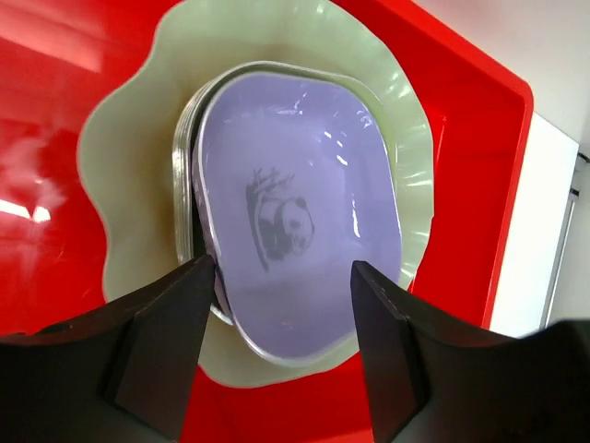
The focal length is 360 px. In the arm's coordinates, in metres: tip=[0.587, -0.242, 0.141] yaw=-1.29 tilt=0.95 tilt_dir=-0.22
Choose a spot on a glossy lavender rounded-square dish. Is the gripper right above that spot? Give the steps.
Glossy lavender rounded-square dish: pixel (293, 185)
Spot straight below the gripper: (223, 246)
Error right in the picture ≈ 0.046 m
Error up in the picture ≈ 0.034 m
Picture right, in the arm's axes = (cos(yaw), sin(yaw)) = (cos(-1.29), sin(-1.29)) = (0.277, -0.961)
Picture up, in the arm's axes = (-sin(yaw), cos(yaw)) = (0.961, 0.277)
Move = error right · picture right + error up · picture up = 0.046 · (0.277, -0.961) + 0.034 · (0.961, 0.277) = (0.045, -0.035) m
New position = tip + move = (0.587, -0.242) + (0.045, -0.035) = (0.632, -0.277) m
Length of the move = √(0.045² + (-0.035)²) = 0.057 m
Lined up (within 0.02 m)? 0.057 ≥ 0.02, so no
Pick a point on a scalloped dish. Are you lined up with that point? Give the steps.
Scalloped dish: pixel (206, 37)
Spot straight below the gripper: (223, 246)
Error right in the picture ≈ -0.014 m
Error up in the picture ≈ 0.104 m
Picture right, in the arm's axes = (cos(yaw), sin(yaw)) = (cos(-1.29), sin(-1.29)) = (0.277, -0.961)
Picture up, in the arm's axes = (-sin(yaw), cos(yaw)) = (0.961, 0.277)
Move = error right · picture right + error up · picture up = -0.014 · (0.277, -0.961) + 0.104 · (0.961, 0.277) = (0.096, 0.042) m
New position = tip + move = (0.587, -0.242) + (0.096, 0.042) = (0.683, -0.200) m
Length of the move = √(0.096² + 0.042²) = 0.105 m
Lined up (within 0.02 m)? 0.105 ≥ 0.02, so no
